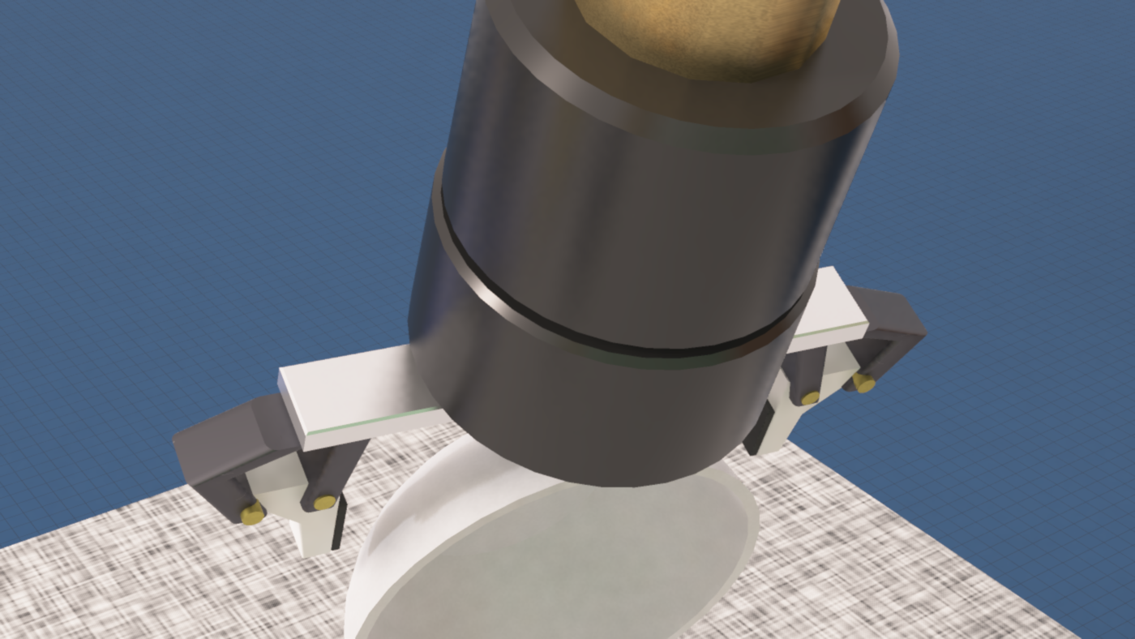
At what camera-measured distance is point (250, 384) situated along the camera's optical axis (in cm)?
223.9

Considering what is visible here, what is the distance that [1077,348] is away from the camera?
2.304m

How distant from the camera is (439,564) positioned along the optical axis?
18.22 inches

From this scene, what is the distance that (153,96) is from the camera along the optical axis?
3035 mm

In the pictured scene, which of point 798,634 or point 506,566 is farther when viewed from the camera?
point 798,634

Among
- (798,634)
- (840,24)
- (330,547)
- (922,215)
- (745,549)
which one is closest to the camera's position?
(840,24)

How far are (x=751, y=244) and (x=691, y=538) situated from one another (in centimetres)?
15.7

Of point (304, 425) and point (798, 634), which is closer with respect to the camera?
point (304, 425)

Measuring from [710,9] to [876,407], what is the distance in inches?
75.74

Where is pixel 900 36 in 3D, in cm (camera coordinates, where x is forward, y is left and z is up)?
(325.3, -57.4, 48.8)

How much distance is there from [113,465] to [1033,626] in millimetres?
1598

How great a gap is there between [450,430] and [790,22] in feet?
1.502

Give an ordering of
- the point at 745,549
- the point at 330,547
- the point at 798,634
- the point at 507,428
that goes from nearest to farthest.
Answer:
the point at 507,428 < the point at 330,547 < the point at 745,549 < the point at 798,634

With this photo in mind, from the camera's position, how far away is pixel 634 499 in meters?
0.467

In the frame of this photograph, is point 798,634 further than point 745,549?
Yes

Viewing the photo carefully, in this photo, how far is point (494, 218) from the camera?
33.2 cm

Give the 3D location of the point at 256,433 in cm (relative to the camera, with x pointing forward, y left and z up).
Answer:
(36.8, 6.1, -2.2)

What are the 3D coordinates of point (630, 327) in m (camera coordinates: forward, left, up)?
(0.333, -0.011, -0.001)

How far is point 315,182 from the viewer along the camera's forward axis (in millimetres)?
2739

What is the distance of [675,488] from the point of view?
458 mm

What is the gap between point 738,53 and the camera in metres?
0.305
